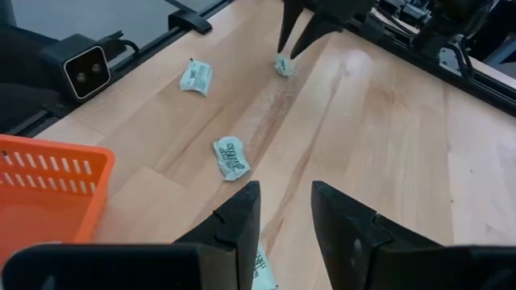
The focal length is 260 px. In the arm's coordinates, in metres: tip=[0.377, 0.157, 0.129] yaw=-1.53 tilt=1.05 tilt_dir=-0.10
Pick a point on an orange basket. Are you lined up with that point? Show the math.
Orange basket: at (54, 173)
Spot straight below the gripper: (231, 270)
Gap right in the picture ≈ -0.139 m
Gap up in the picture ≈ 0.049 m
Picture right, in the arm's axes = (cos(yaw), sin(yaw)) = (cos(-1.53), sin(-1.53)) = (0.041, -0.999)
Picture up, in the arm's axes = (-sin(yaw), cos(yaw)) = (0.999, 0.041)
Move = gap right × picture right + gap up × picture up = -0.139 × (0.041, -0.999) + 0.049 × (0.999, 0.041) = (0.043, 0.141) m
Goal = tip + move = (0.377, 0.157) + (0.043, 0.141) = (0.420, 0.298) m
Length of the move = √(0.043² + 0.141²) = 0.147 m
Lined up (within 0.02 m)? 0.147 ≥ 0.02, so no
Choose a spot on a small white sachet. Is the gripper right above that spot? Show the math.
Small white sachet: at (196, 79)
Spot straight below the gripper: (231, 270)
Gap right in the picture ≈ -0.062 m
Gap up in the picture ≈ 0.209 m
Picture right, in the arm's axes = (cos(yaw), sin(yaw)) = (cos(-1.53), sin(-1.53)) = (0.041, -0.999)
Picture up, in the arm's axes = (-sin(yaw), cos(yaw)) = (0.999, 0.041)
Move = gap right × picture right + gap up × picture up = -0.062 × (0.041, -0.999) + 0.209 × (0.999, 0.041) = (0.206, 0.071) m
Goal = tip + move = (0.377, 0.157) + (0.206, 0.071) = (0.583, 0.228) m
Length of the move = √(0.206² + 0.071²) = 0.218 m
Lined up (within 0.02 m)? 0.218 ≥ 0.02, so no
